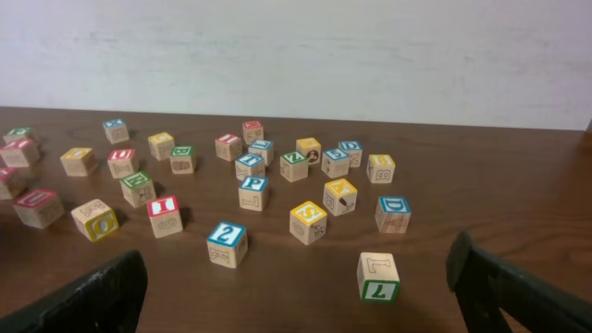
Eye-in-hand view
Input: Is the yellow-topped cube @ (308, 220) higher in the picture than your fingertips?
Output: Yes.
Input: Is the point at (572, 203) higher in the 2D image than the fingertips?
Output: Yes.
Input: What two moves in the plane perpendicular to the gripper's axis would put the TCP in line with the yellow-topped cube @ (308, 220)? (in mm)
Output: 14 mm right, 107 mm down.
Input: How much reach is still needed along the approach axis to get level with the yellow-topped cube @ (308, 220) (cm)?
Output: 18.4 cm.
